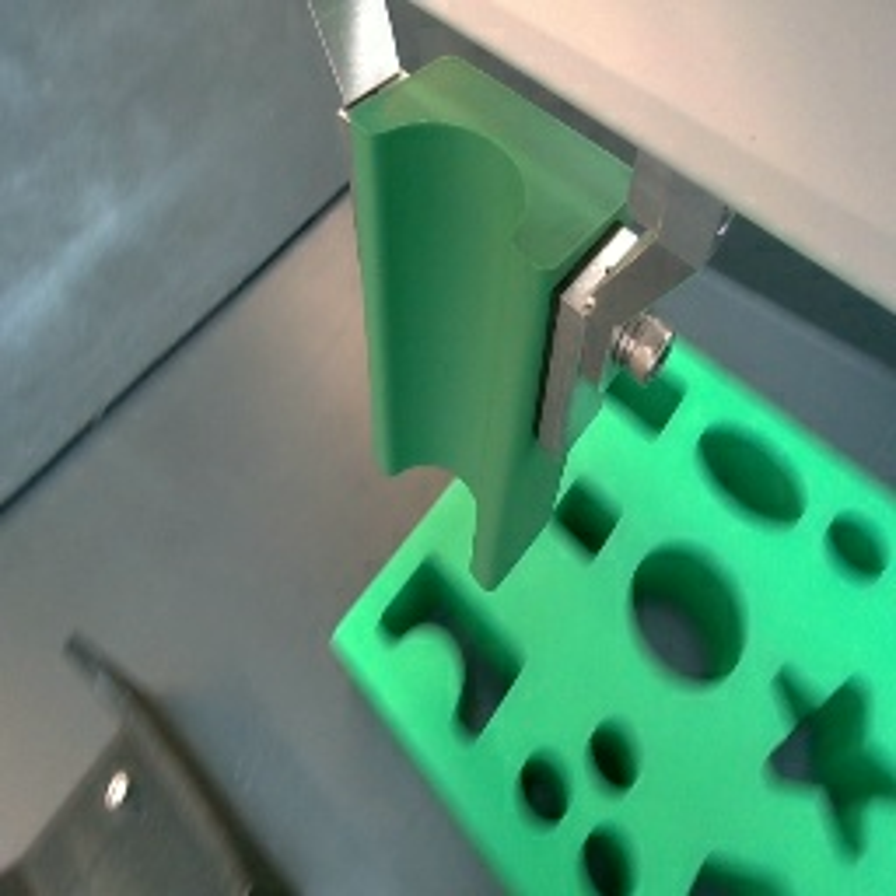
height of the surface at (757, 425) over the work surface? 52 mm
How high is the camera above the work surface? 293 mm
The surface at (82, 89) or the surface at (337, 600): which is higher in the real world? The surface at (82, 89)
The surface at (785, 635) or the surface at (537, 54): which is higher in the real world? The surface at (537, 54)
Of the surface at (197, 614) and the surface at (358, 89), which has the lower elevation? The surface at (197, 614)
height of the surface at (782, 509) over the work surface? 34 mm
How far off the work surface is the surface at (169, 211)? 46 mm
